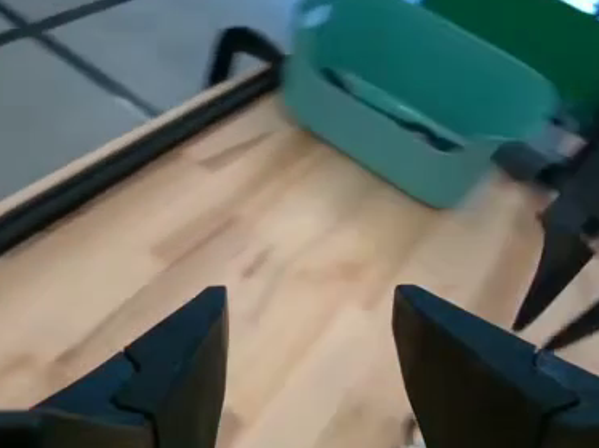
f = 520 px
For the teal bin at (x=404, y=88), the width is 24.6 cm.
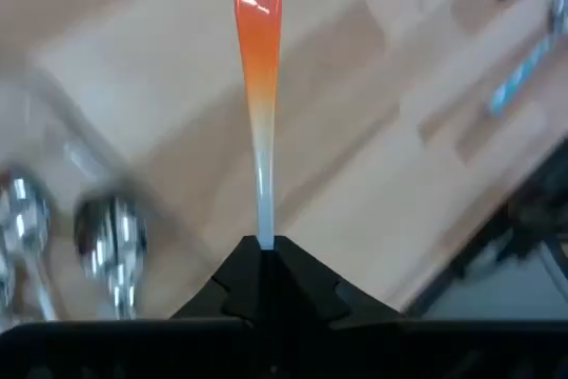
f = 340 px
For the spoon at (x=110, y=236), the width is 4.2 cm.
